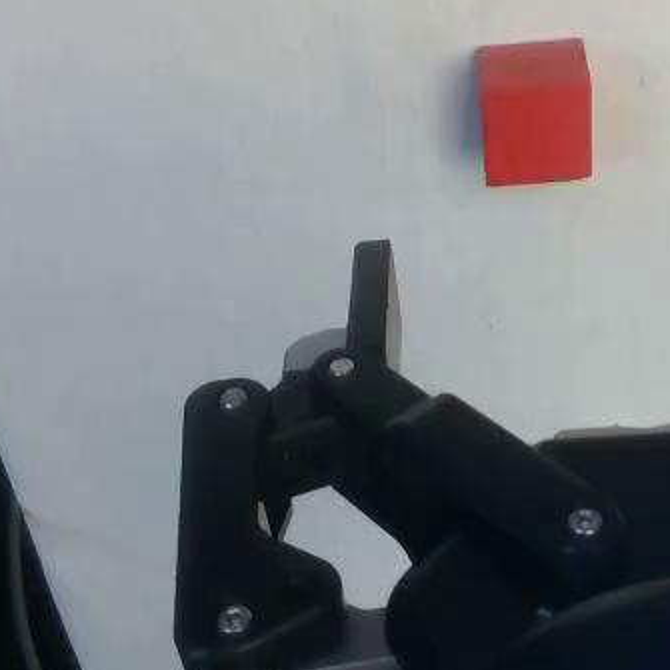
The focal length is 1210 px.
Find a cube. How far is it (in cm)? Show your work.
Pixel: (535, 111)
Edge pixels: (531, 45), (540, 181)
Apparent size = sqrt((540 - 531)**2 + (181 - 45)**2) = 136 px
Actual size ~ 6.3 cm
Distance = focal length * actual size / apparent size = 1210 * 6.3 / 136 = 56.1 cm
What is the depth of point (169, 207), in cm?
63.3
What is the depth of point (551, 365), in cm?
69.5
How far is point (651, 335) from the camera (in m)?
0.681
